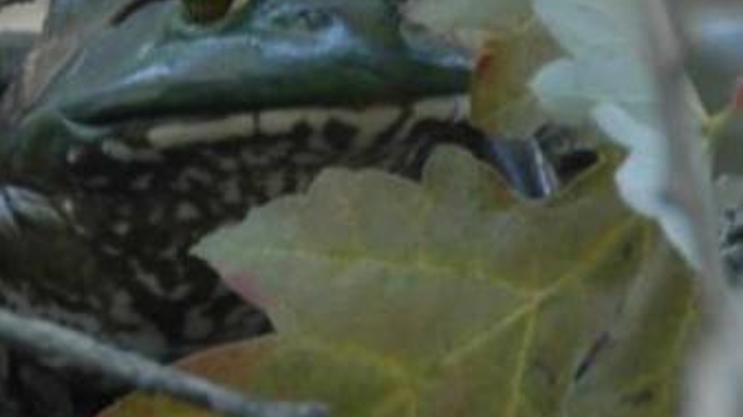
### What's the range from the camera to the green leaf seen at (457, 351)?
571 mm

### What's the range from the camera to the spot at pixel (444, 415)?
571 mm

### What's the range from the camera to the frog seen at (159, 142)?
660 mm

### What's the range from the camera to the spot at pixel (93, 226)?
675 mm

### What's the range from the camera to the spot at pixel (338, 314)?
570 mm

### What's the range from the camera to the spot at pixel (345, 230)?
570 mm

